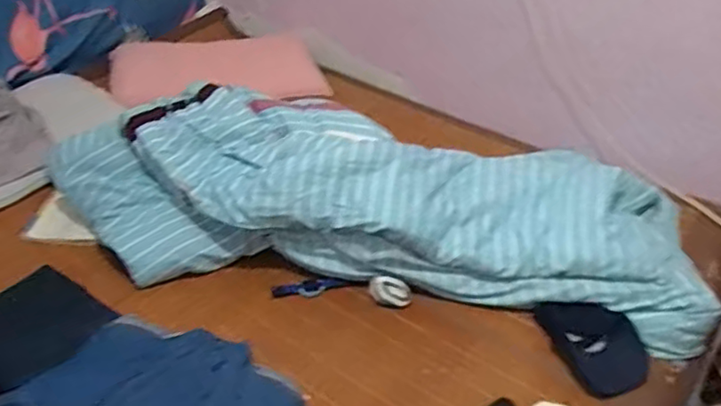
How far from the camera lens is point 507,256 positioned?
1.360m

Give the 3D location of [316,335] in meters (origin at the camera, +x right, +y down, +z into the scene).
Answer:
(-0.094, 0.279, 1.306)

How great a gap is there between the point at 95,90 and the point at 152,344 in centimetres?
137.5

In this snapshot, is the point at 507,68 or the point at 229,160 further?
the point at 507,68

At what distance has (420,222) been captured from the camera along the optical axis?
1315 millimetres

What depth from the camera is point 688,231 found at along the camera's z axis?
5.523ft

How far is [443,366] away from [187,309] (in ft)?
1.828

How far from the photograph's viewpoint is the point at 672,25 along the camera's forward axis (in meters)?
1.646

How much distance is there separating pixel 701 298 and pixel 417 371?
0.616m

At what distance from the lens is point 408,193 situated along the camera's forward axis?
4.412ft

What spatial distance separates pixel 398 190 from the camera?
1338 millimetres

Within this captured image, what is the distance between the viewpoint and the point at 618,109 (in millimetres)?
1904

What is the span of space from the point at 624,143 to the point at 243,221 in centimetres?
122.7

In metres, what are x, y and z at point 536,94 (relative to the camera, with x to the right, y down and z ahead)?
(0.595, -0.365, 2.141)

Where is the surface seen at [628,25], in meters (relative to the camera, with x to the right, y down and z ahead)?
(0.726, -0.481, 1.731)

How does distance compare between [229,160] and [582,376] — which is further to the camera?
[229,160]

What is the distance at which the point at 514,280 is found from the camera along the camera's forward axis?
136.0 centimetres

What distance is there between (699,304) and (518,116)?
1050 millimetres

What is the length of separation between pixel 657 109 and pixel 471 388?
1.060 metres

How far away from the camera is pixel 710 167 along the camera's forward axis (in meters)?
1.782

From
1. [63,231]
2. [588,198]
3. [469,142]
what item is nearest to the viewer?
[588,198]

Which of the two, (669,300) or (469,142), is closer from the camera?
(669,300)

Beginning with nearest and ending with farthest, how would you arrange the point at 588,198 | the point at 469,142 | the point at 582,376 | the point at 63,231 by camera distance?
the point at 582,376, the point at 588,198, the point at 63,231, the point at 469,142
